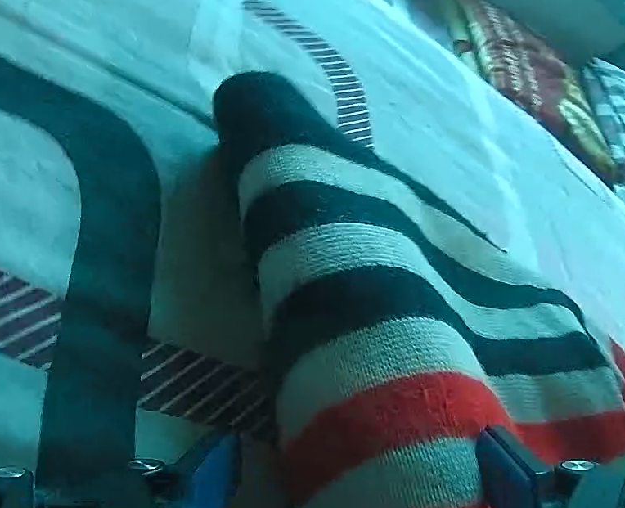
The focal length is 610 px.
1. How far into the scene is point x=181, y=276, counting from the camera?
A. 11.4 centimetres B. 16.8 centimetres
B.
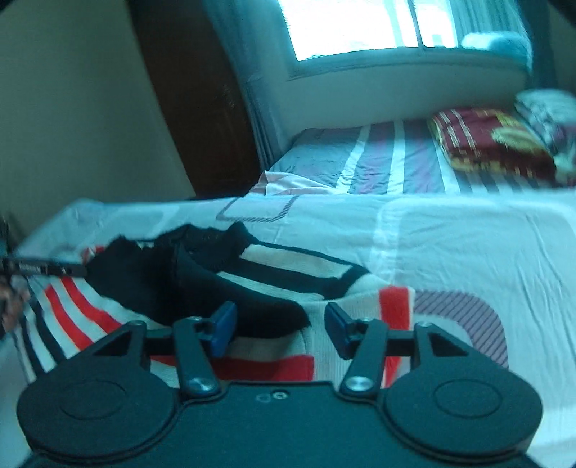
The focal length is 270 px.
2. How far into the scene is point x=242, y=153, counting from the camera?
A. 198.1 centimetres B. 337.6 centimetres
A.
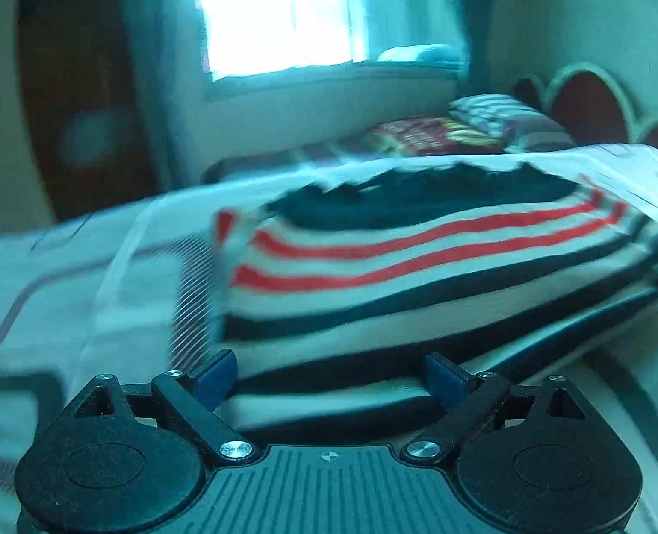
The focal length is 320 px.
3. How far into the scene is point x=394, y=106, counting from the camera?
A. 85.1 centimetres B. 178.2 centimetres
B.
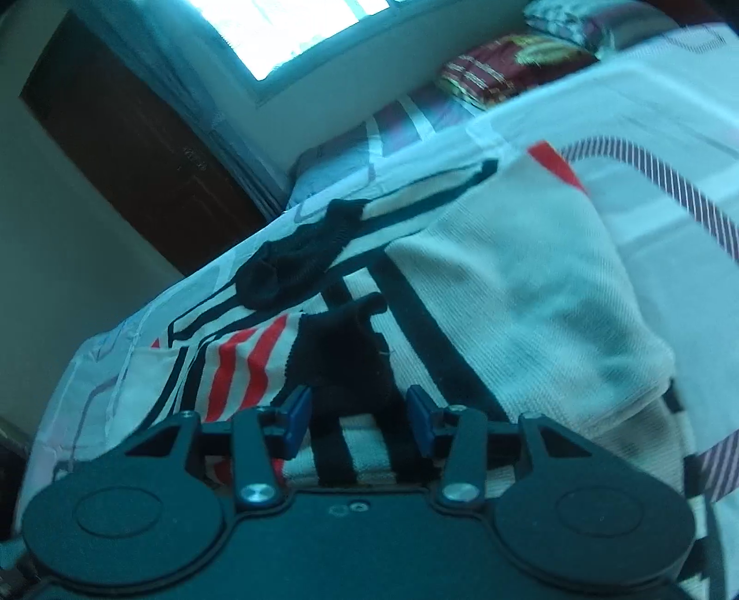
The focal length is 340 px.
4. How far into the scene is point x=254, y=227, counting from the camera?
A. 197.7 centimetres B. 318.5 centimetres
A.
